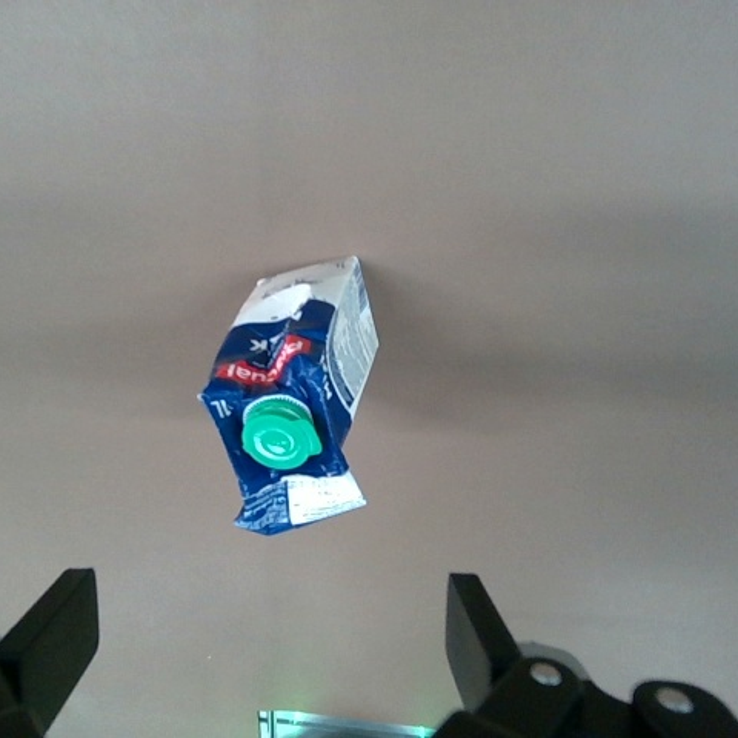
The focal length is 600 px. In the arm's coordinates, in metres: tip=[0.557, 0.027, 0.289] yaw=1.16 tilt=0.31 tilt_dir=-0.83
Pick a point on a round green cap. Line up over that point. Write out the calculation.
Round green cap: pixel (280, 438)
Going straight down, the gripper lands at: (320, 415)
Gap right in the image ≈ -0.017 m
Gap up in the image ≈ -0.009 m
Image right, in the arm's axes = (cos(yaw), sin(yaw)) = (cos(1.16), sin(1.16)) = (0.399, 0.917)
Image up, in the arm's axes = (-sin(yaw), cos(yaw)) = (-0.917, 0.399)
Move = gap right × image right + gap up × image up = -0.017 × (0.399, 0.917) + (-0.009) × (-0.917, 0.399) = (0.001, -0.019) m
New position = tip + move = (0.557, 0.027) + (0.001, -0.019) = (0.558, 0.008) m
Distance to move = √(0.001² + (-0.019)²) = 0.019 m
Lined up before the move (within 0.02 m)? 0.019 < 0.02, so yes
